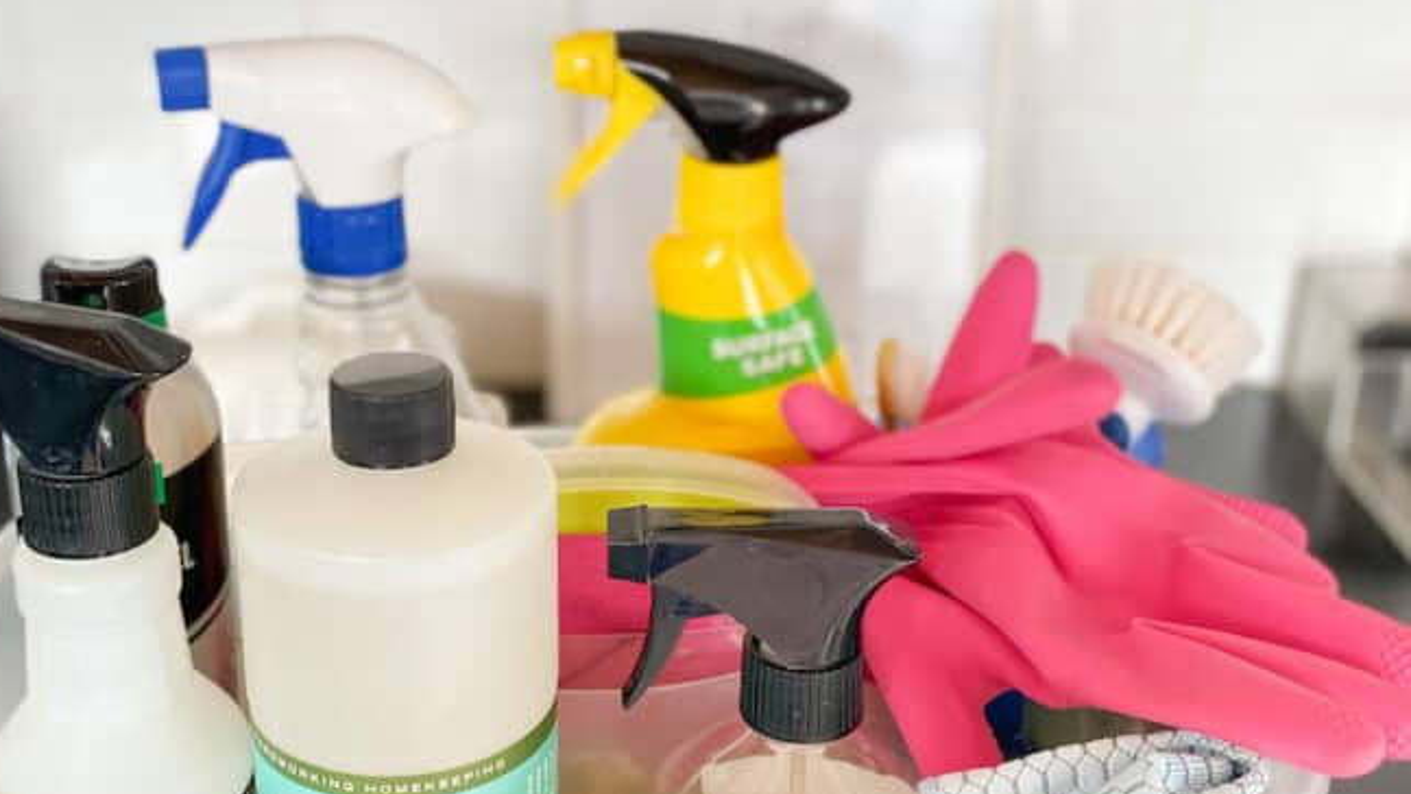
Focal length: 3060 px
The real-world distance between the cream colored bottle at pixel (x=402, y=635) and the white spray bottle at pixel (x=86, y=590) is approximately 9.0 centimetres.
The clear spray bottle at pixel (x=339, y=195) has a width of 9.4 centimetres.
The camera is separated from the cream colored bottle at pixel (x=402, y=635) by 81.1 centimetres.
